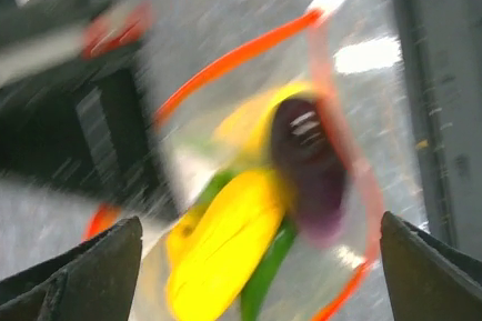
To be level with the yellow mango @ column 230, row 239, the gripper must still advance 8.0 cm.
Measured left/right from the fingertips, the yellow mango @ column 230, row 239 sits 2.3 cm left.
